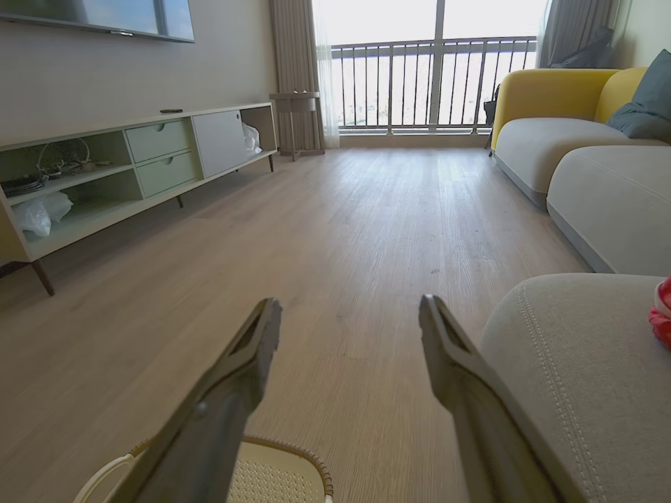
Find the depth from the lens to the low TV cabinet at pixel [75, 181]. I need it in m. 1.25
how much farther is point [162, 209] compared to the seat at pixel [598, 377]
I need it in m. 1.73
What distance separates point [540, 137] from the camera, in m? 1.64
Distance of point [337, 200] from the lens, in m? 2.03
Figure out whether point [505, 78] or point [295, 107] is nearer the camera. point [505, 78]
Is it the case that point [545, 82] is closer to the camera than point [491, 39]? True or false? true
